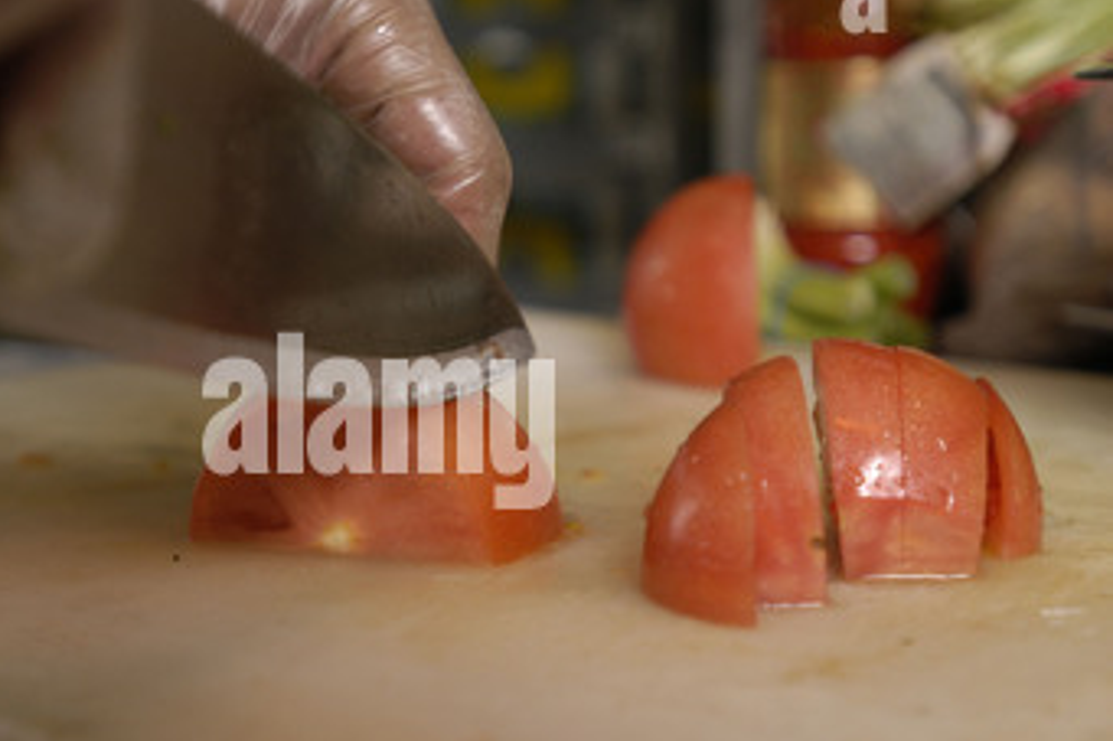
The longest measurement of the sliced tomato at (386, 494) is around 7 cm.
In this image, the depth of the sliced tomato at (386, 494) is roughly 47 cm.
